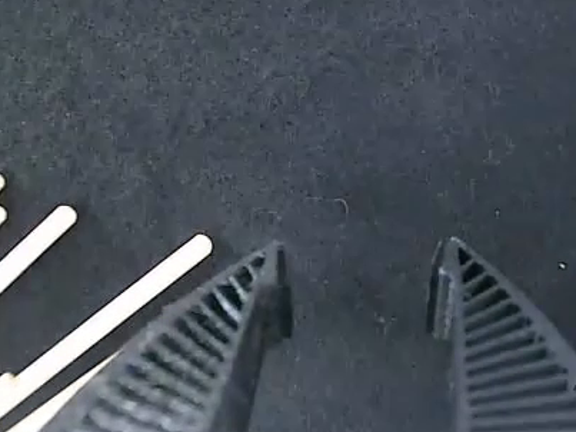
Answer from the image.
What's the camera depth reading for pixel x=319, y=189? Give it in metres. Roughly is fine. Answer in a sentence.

The distance between the lens and pixel x=319, y=189 is 0.18 m.

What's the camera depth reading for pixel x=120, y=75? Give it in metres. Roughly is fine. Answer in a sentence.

The distance between the lens and pixel x=120, y=75 is 0.20 m.

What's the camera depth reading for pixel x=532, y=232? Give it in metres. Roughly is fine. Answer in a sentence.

The distance between the lens and pixel x=532, y=232 is 0.17 m.

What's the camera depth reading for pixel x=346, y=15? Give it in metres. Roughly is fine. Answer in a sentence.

The distance between the lens and pixel x=346, y=15 is 0.19 m.

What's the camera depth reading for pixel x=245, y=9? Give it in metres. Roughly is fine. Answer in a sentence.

The distance between the lens and pixel x=245, y=9 is 0.20 m.

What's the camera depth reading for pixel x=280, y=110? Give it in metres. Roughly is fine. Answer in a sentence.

The distance between the lens and pixel x=280, y=110 is 0.19 m.

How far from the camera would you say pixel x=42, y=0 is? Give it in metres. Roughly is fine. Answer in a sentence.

In camera coordinates, pixel x=42, y=0 has a depth of 0.21 m.

